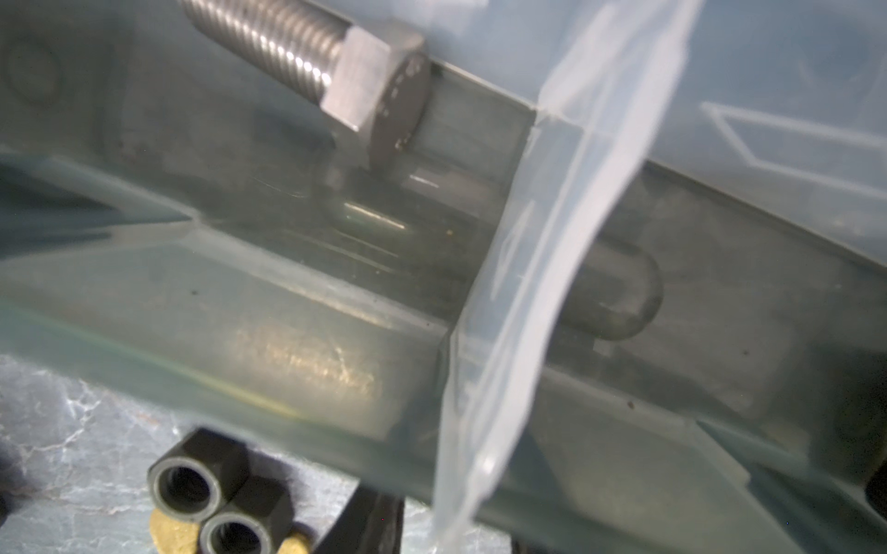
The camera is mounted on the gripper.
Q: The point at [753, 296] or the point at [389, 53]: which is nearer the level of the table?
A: point at [753, 296]
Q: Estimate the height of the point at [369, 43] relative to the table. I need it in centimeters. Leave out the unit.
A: 2.4
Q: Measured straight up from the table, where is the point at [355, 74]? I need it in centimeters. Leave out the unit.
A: 2.4
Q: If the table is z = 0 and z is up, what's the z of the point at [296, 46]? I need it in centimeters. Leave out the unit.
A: 1.6
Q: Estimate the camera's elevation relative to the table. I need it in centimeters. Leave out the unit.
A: 8.4
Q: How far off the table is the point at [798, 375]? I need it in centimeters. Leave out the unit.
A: 0.0
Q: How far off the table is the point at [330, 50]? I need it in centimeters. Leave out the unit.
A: 1.8
